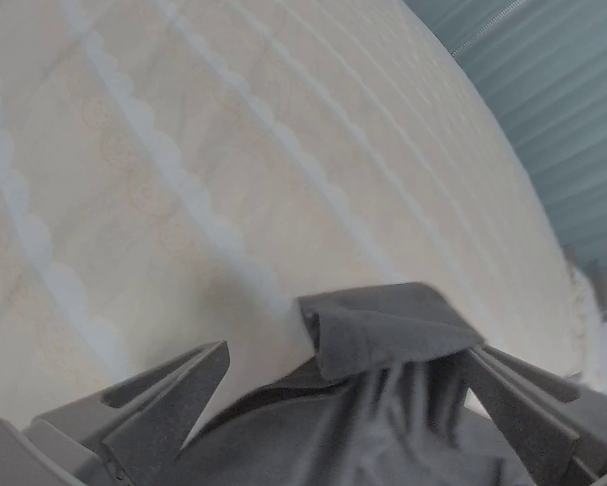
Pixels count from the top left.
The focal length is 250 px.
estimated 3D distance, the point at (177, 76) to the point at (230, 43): 6.6 cm.
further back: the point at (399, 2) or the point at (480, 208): The point at (399, 2).
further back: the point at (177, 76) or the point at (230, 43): The point at (230, 43).
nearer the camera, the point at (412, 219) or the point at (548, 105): The point at (412, 219).
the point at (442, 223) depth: 23.5 cm.
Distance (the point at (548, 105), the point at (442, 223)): 127.1 cm.
